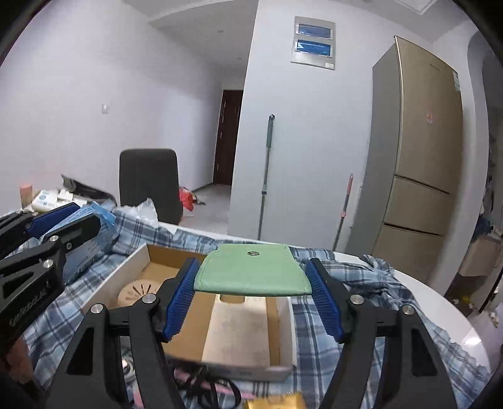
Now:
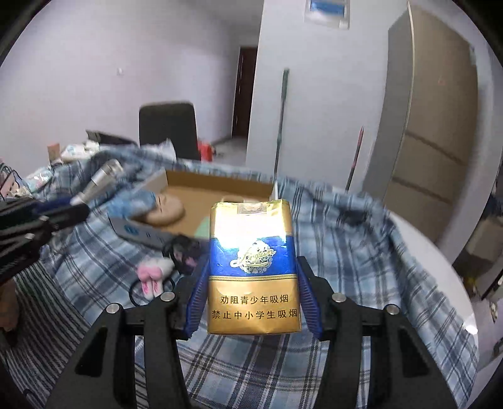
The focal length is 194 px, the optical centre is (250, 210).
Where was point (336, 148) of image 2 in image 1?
[323, 196]
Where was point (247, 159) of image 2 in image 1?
[231, 211]
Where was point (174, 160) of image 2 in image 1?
[156, 229]
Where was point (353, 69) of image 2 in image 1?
[339, 112]
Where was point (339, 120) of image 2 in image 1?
[325, 167]
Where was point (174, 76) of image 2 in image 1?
[158, 119]
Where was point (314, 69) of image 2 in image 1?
[299, 115]
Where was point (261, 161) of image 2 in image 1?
[245, 213]
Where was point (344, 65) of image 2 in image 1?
[329, 109]
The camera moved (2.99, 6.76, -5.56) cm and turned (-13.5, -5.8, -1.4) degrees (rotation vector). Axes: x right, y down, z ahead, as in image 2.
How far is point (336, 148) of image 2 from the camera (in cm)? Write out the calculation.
Same point in image 1: (323, 196)
Lens distortion: too large to triangulate
Estimated depth ≈ 125.0 cm
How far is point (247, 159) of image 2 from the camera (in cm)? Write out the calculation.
Same point in image 1: (231, 211)
Lens distortion: small
Corrected for the turn = (231, 211) rotated by (13.5, 5.8, 1.4) degrees = (251, 164)
Parallax in y = 164 - 159 = 5 px, too small to triangulate
Estimated depth ≈ 151.0 cm
